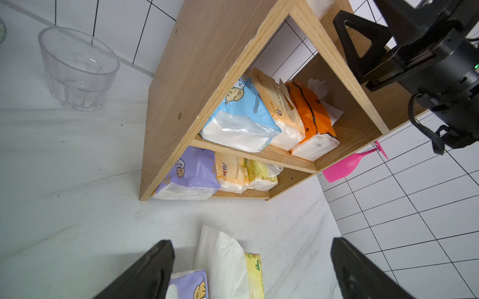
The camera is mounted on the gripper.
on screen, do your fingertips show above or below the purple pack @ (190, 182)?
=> below
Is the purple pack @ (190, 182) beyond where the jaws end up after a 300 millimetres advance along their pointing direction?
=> no
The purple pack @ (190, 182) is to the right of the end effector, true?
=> no
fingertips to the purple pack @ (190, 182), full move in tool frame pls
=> left by 91 millimetres; down by 79 millimetres; forward by 158 millimetres
